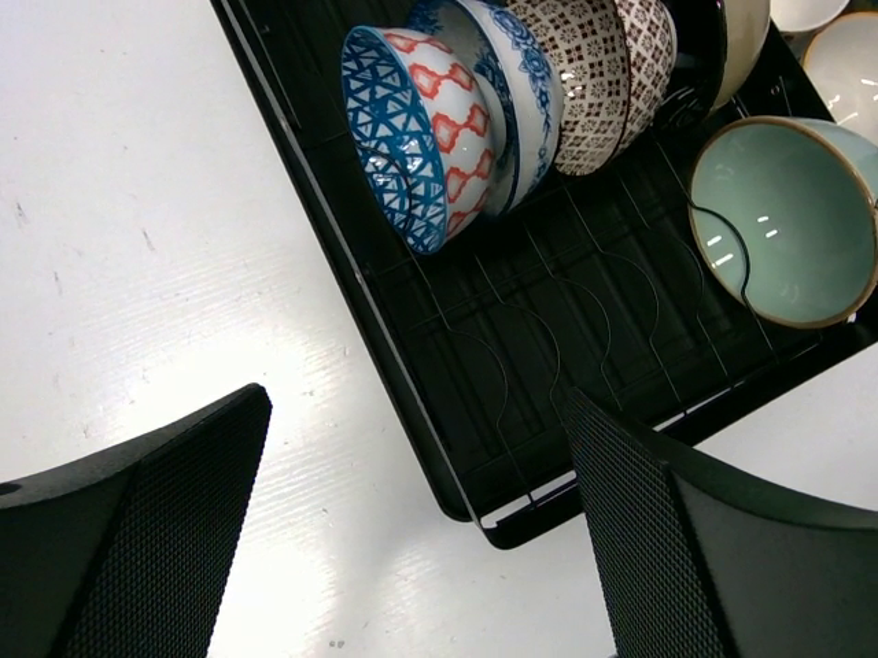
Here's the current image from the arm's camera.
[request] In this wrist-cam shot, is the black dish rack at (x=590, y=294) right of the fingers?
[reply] Yes
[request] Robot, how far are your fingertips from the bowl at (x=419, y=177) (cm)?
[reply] Approximately 21.2cm
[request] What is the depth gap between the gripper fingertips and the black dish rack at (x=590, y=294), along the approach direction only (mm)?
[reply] Approximately 165mm
